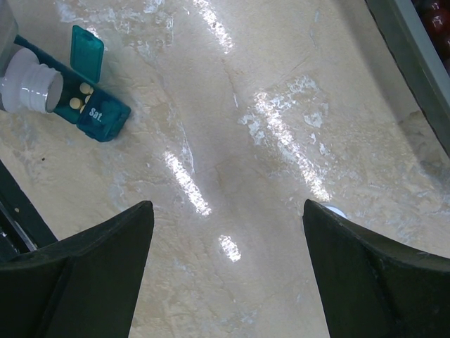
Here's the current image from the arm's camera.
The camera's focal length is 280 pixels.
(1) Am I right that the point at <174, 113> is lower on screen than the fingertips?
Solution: No.
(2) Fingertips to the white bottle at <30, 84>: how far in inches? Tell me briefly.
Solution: I'd put it at 7 inches.
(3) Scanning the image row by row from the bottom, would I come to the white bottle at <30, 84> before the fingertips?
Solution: No.
